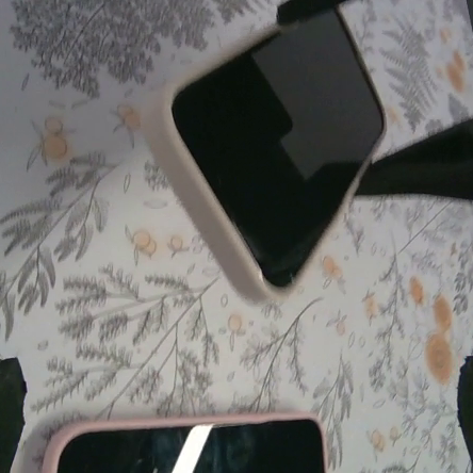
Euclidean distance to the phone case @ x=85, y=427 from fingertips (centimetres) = 11.6
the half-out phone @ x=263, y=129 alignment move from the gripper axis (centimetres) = right 0.8 and up 3.2
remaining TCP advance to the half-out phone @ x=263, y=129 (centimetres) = 8.1
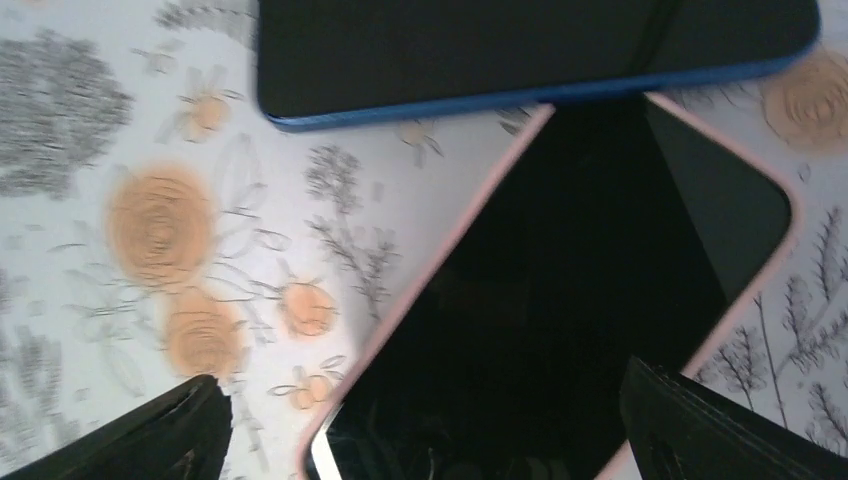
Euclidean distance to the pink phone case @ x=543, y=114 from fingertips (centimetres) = 7.9
